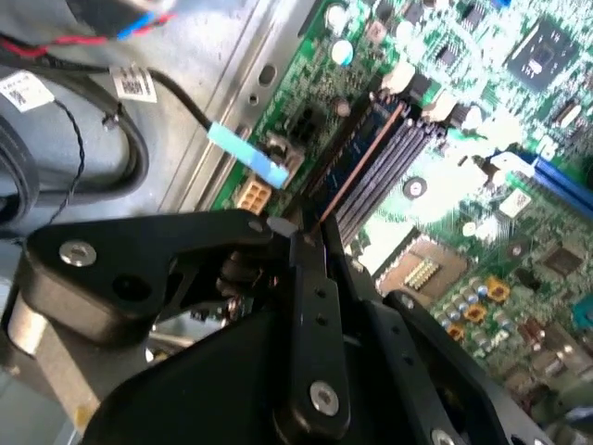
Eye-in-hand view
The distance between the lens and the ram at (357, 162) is 13.4 centimeters.
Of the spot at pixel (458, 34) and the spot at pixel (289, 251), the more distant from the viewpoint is the spot at pixel (458, 34).
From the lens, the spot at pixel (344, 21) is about 13.7 centimeters away.
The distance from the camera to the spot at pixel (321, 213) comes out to 14.3 centimeters.
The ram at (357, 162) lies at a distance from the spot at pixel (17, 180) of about 13.1 centimeters.
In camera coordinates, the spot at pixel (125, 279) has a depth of 6.9 centimeters.
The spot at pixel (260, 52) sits 15.2 centimeters from the camera.
